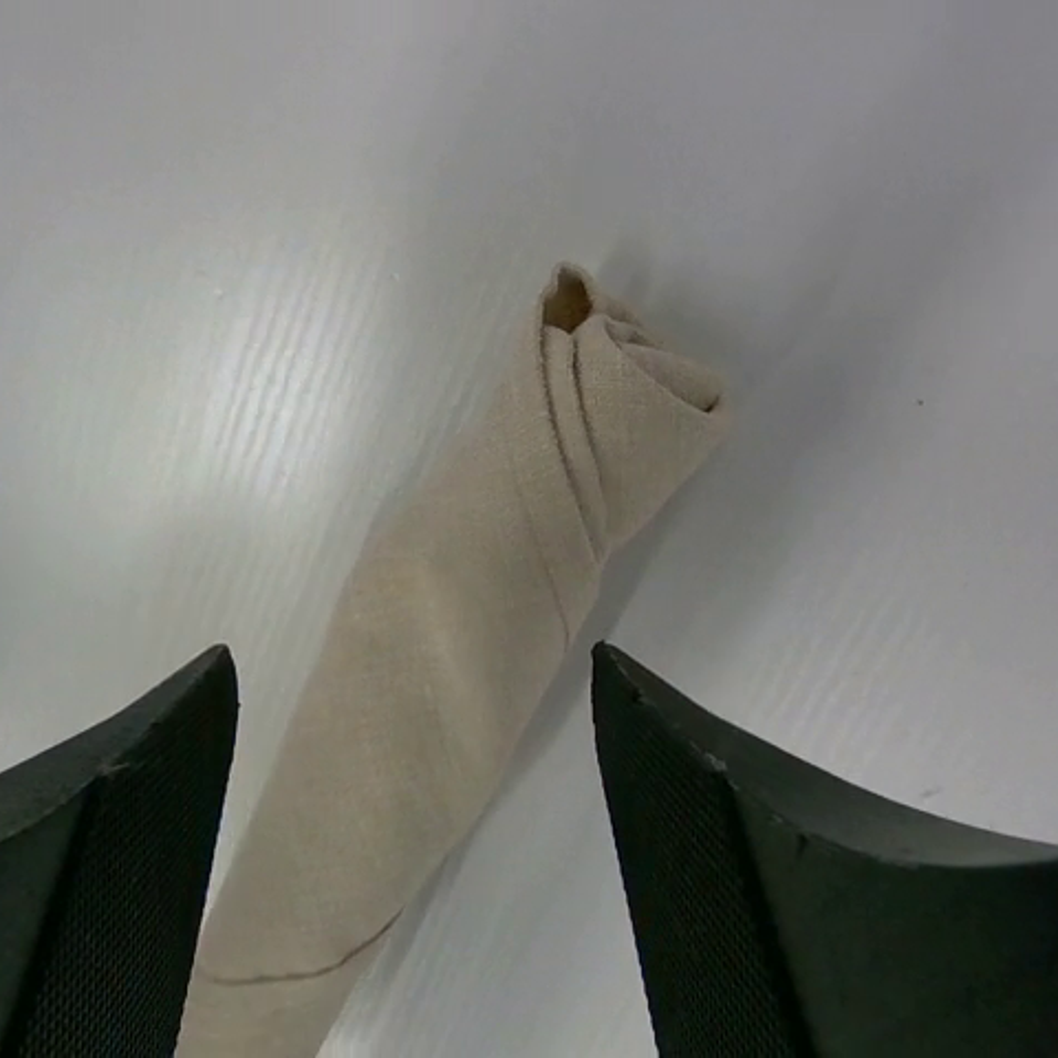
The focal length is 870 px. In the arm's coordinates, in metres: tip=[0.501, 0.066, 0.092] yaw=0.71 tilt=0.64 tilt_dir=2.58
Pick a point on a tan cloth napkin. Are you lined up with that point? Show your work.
Tan cloth napkin: pixel (466, 600)
Spot straight below the gripper: (458, 570)
Offset right in the picture ≈ 0.002 m
Offset up in the picture ≈ -0.007 m
Picture right, in the arm's axes = (cos(yaw), sin(yaw)) = (cos(0.71), sin(0.71)) = (0.758, 0.652)
Picture up, in the arm's axes = (-sin(yaw), cos(yaw)) = (-0.652, 0.758)
Move = offset right * picture right + offset up * picture up = 0.002 * (0.758, 0.652) + (-0.007) * (-0.652, 0.758) = (0.006, -0.004) m
Target = tip + move = (0.501, 0.066) + (0.006, -0.004) = (0.507, 0.062) m
Distance to move = sqrt(0.006^2 + (-0.004)^2) = 0.007 m
Lined up (within 0.02 m)? 0.007 < 0.02, so yes
